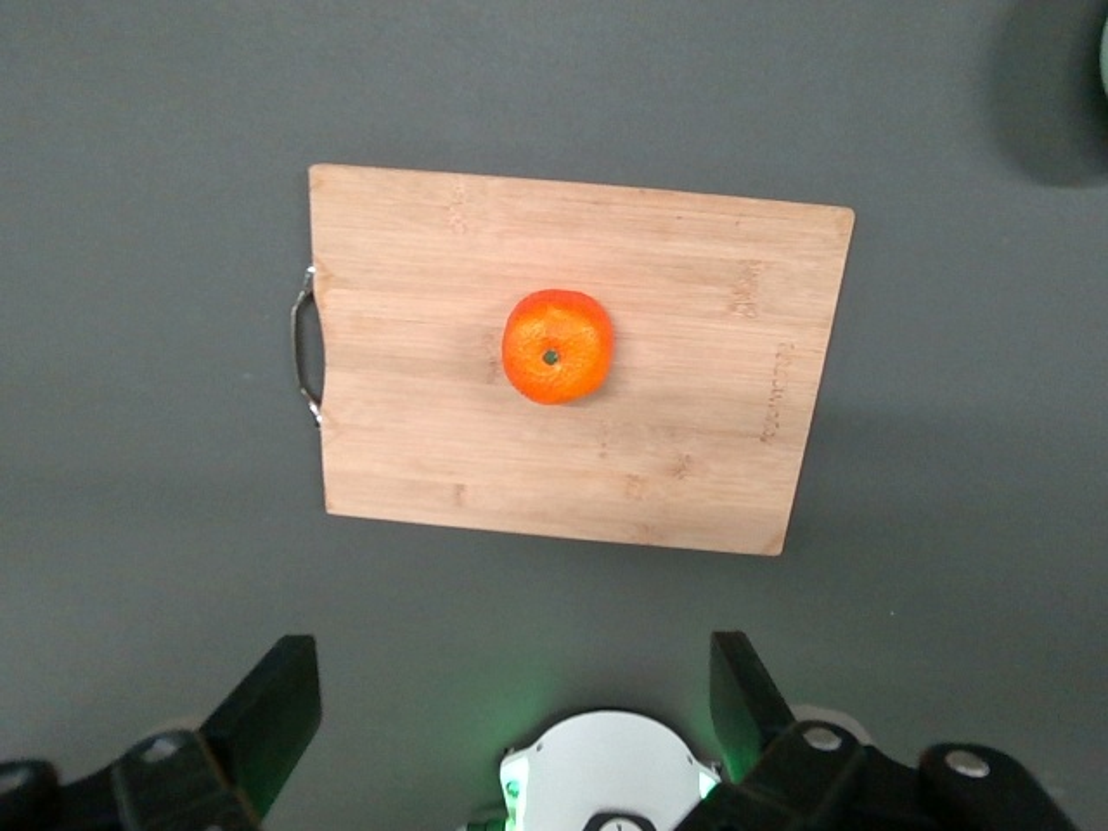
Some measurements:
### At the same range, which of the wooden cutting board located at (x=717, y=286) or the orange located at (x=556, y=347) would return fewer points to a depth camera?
The orange

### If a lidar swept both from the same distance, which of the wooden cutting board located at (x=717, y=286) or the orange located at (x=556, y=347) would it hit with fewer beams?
The orange

